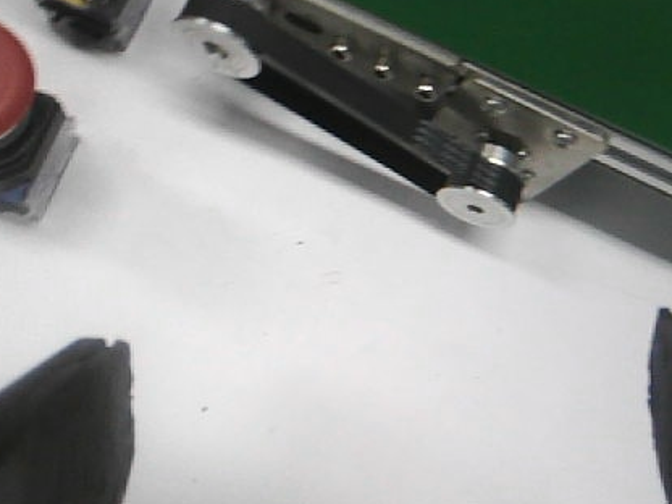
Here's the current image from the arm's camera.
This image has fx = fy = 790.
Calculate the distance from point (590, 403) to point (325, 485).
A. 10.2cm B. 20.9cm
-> A. 10.2cm
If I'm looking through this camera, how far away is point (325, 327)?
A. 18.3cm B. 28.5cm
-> B. 28.5cm
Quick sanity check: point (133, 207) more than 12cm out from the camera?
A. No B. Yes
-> B. Yes
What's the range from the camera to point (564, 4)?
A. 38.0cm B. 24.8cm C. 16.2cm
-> B. 24.8cm
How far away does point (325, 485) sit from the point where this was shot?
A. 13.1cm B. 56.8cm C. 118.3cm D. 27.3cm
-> D. 27.3cm
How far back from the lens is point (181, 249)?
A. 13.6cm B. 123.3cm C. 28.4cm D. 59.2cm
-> C. 28.4cm
